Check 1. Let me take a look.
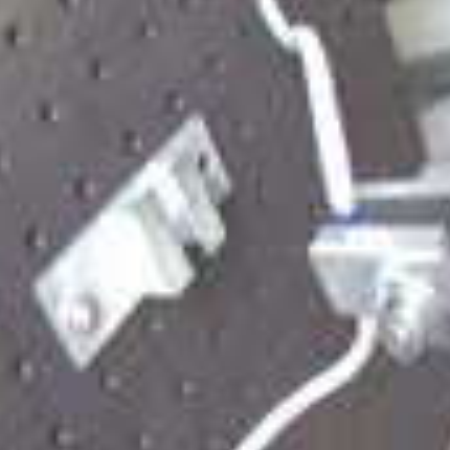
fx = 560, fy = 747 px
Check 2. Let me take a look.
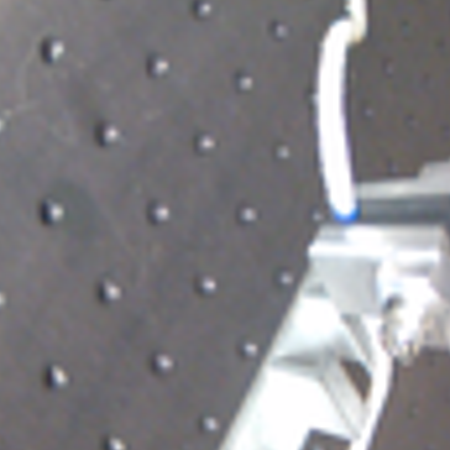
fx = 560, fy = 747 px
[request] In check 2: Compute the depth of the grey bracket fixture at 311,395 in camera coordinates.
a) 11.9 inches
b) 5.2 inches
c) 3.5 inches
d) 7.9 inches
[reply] d
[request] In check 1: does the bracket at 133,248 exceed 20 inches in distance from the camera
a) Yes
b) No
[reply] b
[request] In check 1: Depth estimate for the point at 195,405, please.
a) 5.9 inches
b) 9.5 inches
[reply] b
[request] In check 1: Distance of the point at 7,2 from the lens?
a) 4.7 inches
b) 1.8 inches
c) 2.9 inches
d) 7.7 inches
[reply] d
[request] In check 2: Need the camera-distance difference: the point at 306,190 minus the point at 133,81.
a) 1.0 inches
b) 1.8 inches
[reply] b
